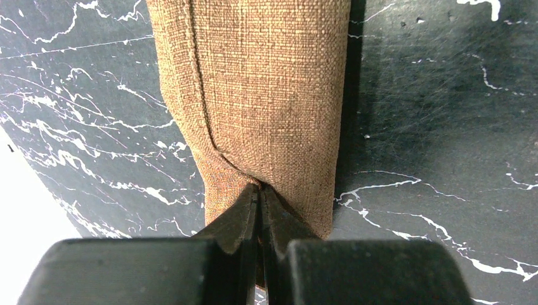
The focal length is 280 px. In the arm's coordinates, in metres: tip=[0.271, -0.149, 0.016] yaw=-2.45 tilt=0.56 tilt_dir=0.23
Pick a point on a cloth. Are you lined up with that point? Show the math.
Cloth: pixel (251, 53)
Going straight down, the gripper lands at: (266, 179)
Gap right in the image ≈ 0.006 m (as if seen from straight overhead; perspective puts the point's pixel left of the landing spot)
Gap up in the image ≈ 0.076 m
Image right, in the arm's axes = (cos(yaw), sin(yaw)) = (cos(-2.45), sin(-2.45)) = (-0.770, -0.638)
Image up, in the arm's axes = (-sin(yaw), cos(yaw)) = (0.638, -0.770)
Move = gap right × image right + gap up × image up = 0.006 × (-0.770, -0.638) + 0.076 × (0.638, -0.770) = (0.044, -0.062) m
Target = tip + move = (0.271, -0.149) + (0.044, -0.062) = (0.315, -0.211) m
Length of the move = √(0.044² + (-0.062)²) = 0.076 m
Lined up (within 0.02 m)? 0.076 ≥ 0.02, so no
